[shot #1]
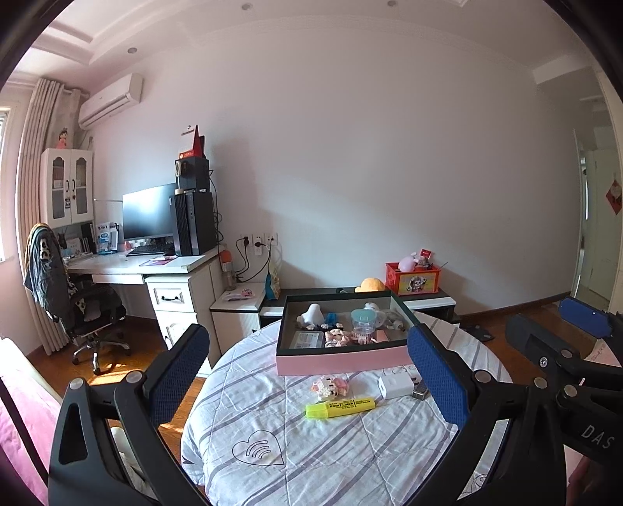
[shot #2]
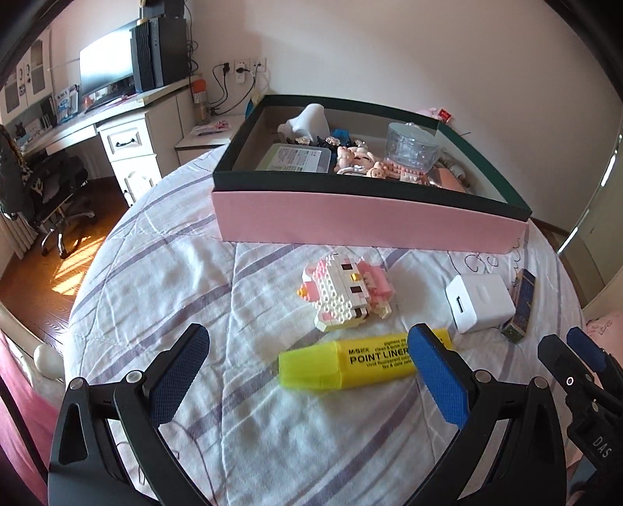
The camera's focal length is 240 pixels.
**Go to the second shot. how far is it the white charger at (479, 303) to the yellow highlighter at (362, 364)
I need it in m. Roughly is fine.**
0.1 m

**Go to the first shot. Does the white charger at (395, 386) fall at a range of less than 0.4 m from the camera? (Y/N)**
Y

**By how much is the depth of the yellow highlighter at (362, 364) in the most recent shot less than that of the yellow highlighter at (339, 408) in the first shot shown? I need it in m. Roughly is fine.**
0.2 m

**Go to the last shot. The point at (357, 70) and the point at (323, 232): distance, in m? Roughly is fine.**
1.2 m

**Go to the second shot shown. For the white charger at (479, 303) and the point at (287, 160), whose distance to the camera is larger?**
the point at (287, 160)

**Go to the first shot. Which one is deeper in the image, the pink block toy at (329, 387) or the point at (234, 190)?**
the point at (234, 190)

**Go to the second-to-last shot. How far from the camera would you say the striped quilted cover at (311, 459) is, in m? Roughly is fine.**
0.2 m

